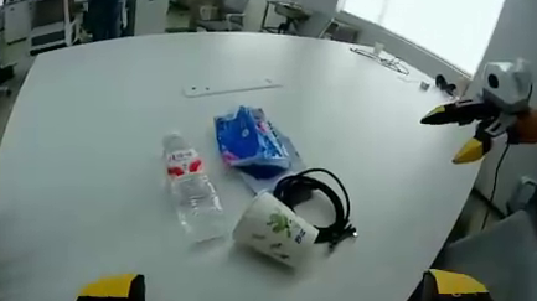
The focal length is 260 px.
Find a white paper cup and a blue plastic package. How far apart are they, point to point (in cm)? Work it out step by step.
White paper cup: at (269, 227), depth ~ 27.2 cm
Blue plastic package: at (253, 149), depth ~ 40.3 cm
Difference in the image plane ~ 9.4 cm
Depth difference = 40.3 - 27.2 = 13.1 cm
Straight-line distance = sqrt(difference in the image plane**2 + depth difference**2) = sqrt(9.4**2 + 13.1**2) = 16.1 cm
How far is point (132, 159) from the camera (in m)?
0.36
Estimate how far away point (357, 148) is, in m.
0.56
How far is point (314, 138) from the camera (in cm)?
54.4
